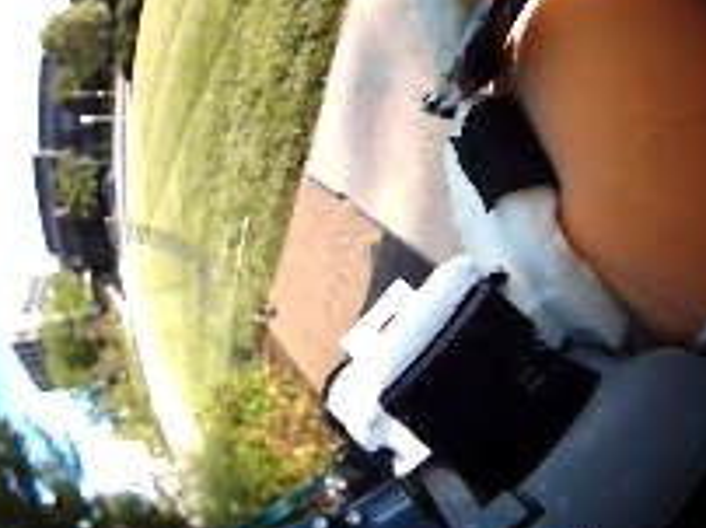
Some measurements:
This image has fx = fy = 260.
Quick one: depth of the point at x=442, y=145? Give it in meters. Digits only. 0.44
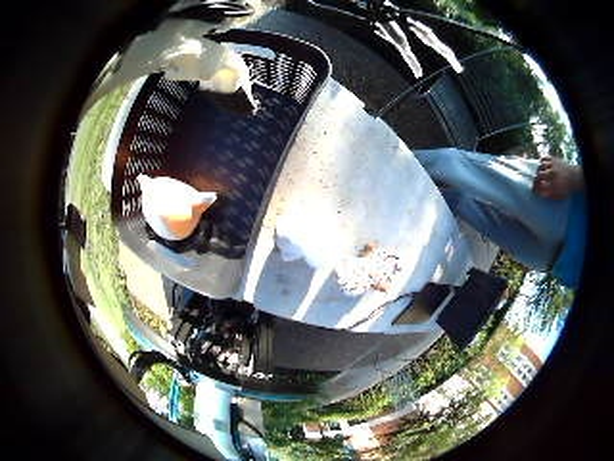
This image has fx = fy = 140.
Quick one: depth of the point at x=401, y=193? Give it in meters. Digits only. 0.35
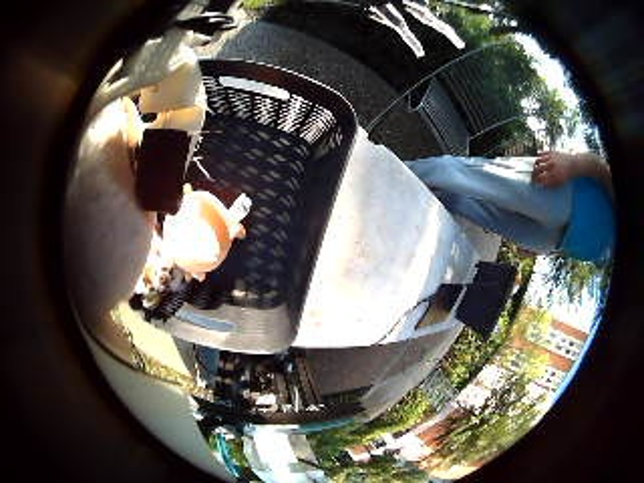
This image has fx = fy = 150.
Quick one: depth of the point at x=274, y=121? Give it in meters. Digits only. 0.22
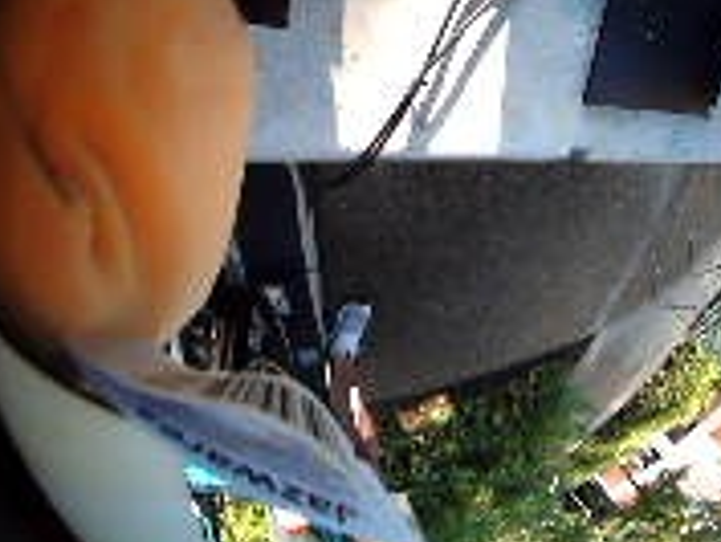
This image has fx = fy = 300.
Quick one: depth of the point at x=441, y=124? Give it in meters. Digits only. 0.28
